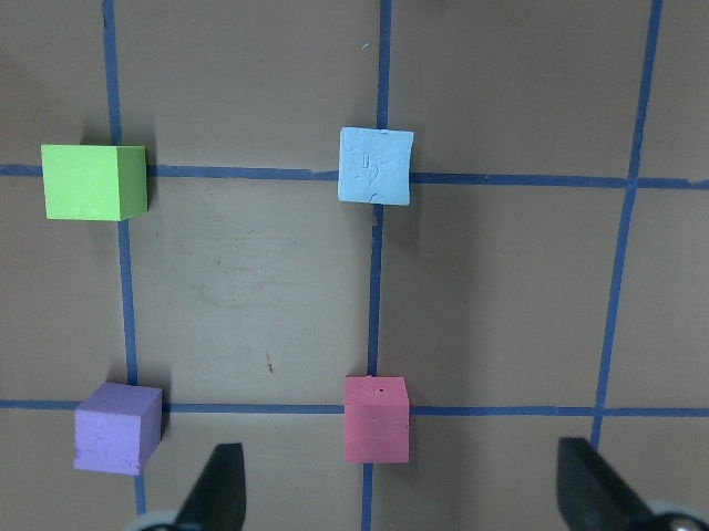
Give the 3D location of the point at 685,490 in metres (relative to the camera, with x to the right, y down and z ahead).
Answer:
(0.361, 0.246, 0.563)

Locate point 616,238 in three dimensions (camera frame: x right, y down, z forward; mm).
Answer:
(252, -28, 500)

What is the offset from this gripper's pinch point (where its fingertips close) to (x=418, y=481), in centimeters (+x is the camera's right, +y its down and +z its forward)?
(5.3, 17.2, 38.9)

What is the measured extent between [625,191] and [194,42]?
420 millimetres

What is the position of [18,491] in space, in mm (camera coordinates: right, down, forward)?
(-358, 237, 538)

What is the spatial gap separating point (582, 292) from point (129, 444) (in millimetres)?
453

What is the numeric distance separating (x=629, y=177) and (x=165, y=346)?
478 millimetres

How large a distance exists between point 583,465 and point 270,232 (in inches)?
15.53

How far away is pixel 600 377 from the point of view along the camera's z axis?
0.531 meters

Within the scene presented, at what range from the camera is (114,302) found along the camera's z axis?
0.498 meters

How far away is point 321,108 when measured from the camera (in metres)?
0.466

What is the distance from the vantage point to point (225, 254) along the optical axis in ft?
1.614

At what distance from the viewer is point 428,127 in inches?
18.59

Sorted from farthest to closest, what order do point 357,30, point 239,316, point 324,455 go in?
1. point 324,455
2. point 239,316
3. point 357,30

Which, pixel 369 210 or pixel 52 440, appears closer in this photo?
pixel 369 210

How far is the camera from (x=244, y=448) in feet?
1.756

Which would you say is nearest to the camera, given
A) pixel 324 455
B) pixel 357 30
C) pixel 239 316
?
pixel 357 30

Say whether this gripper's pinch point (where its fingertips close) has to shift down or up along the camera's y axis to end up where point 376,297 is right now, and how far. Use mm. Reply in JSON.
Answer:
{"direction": "up", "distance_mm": 28}

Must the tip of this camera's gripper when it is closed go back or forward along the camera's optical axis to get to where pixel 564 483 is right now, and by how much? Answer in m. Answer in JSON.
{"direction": "back", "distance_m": 0.020}

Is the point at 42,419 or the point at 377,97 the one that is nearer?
the point at 377,97

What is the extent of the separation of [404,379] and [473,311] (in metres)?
0.099

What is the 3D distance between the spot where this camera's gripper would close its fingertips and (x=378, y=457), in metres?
0.338

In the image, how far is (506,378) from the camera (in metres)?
0.528

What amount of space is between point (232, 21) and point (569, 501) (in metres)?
0.449

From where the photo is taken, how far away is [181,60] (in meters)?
0.453

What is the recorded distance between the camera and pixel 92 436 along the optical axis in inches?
18.13

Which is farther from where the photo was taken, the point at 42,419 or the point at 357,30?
the point at 42,419
